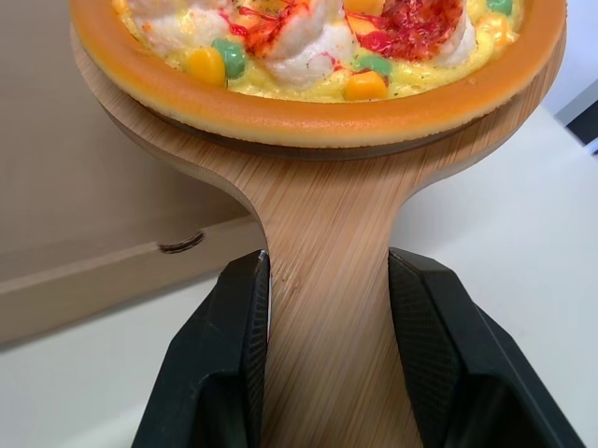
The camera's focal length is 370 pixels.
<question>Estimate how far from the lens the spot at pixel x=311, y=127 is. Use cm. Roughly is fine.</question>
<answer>9 cm</answer>
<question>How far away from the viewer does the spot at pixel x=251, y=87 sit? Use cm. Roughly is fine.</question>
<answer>10 cm</answer>
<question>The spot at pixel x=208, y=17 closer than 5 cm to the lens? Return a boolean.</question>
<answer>false</answer>
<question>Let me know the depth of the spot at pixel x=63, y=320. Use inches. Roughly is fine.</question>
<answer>6 in</answer>
